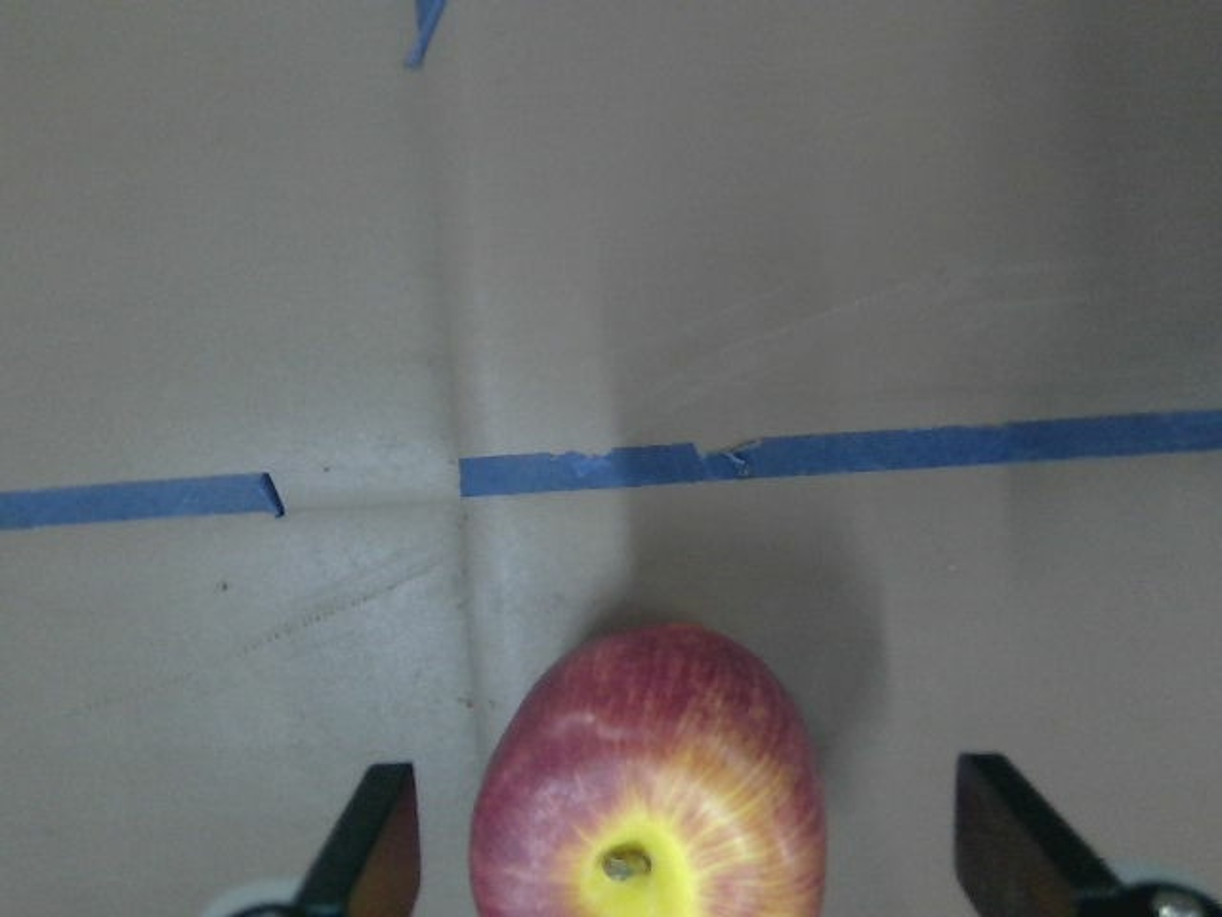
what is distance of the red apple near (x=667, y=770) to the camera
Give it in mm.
171 mm.
